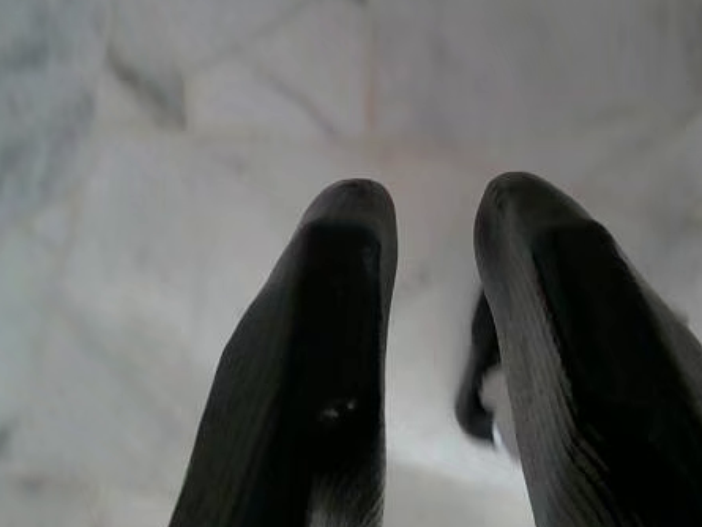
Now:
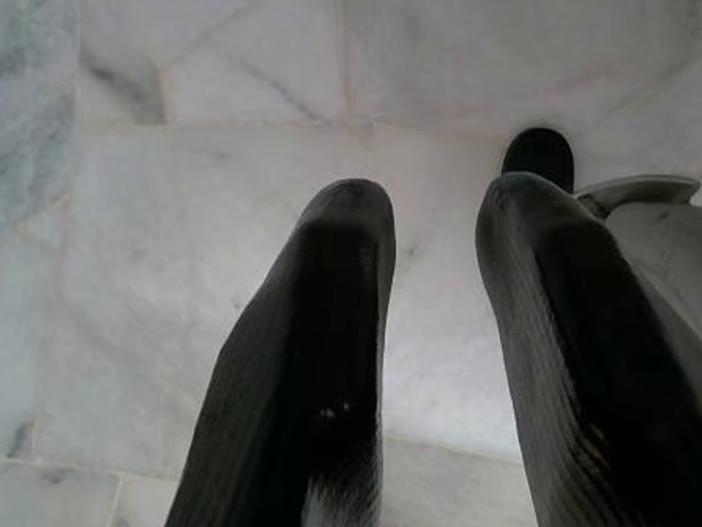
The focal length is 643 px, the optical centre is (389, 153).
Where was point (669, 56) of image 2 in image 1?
[684, 103]
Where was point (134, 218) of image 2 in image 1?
[144, 221]
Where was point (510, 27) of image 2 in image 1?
[534, 63]
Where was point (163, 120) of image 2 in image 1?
[183, 127]
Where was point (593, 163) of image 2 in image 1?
[603, 200]
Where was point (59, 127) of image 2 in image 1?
[76, 123]
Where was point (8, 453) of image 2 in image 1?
out of view
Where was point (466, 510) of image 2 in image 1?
out of view
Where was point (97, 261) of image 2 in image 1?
[101, 261]
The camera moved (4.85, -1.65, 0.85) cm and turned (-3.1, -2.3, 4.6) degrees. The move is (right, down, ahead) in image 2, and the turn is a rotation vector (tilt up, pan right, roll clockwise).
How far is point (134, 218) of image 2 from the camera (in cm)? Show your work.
In image 1: (144, 221)
Lens distortion: small
Corrected for the turn = (144, 221) rotated by (3.1, 2.3, -4.6) degrees = (179, 203)
Parallax in x = 179 - 134 = 45 px
Pixels from centre = 179 - 389 = -210 px
Depth = (focal length · move right - pixels from centre · move ahead) / parallax = (643 · 4.85 - (-210) · 0.85) / 45 = (3118.55 - (-178.5)) / 45 = 3297.05 / 45 = 73.3 cm
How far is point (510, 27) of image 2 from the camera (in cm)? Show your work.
In image 1: (534, 63)
Lens distortion: small
Corrected for the turn = (534, 63) rotated by (3.1, 2.3, -4.6) degrees = (554, 14)
Parallax in x = 554 - 510 = 44 px
Pixels from centre = 554 - 389 = 165 px
Depth = (focal length · move right - pixels from centre · move ahead) / parallax = (643 · 4.85 - 165 · 0.85) / 44 = (3118.55 - 140.25) / 44 = 2978.3 / 44 = 67.7 cm
